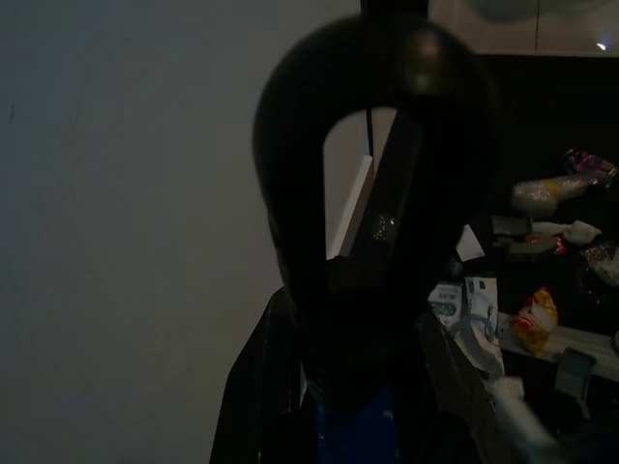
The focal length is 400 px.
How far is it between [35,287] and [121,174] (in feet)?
0.307

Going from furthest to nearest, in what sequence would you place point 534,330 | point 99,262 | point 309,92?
point 534,330 → point 99,262 → point 309,92

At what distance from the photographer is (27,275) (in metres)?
0.236

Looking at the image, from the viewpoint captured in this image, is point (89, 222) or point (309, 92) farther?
point (89, 222)

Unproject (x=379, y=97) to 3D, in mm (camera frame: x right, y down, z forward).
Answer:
(10, -20, 58)

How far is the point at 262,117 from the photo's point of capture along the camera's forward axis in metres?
0.060

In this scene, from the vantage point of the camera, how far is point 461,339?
687 mm

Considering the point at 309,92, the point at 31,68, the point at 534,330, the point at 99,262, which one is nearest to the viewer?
the point at 309,92

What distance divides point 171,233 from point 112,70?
5.43 inches

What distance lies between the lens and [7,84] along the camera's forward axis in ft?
0.679

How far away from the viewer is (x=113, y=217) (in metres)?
0.283

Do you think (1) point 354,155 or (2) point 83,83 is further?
(1) point 354,155

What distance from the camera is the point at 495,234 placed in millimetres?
786

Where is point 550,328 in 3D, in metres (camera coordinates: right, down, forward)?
(0.393, 0.156, 0.638)

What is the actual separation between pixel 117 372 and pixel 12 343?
0.092m

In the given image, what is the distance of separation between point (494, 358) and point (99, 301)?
59.9cm

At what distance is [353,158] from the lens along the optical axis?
0.794m

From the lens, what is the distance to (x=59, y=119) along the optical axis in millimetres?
235

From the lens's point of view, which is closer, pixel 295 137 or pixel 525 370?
pixel 295 137

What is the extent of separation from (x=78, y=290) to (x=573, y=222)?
838 millimetres

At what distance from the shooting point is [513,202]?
79.0 cm

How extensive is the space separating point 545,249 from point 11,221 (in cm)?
78.9

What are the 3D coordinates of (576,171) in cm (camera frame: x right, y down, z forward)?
(54.2, -12.8, 79.1)
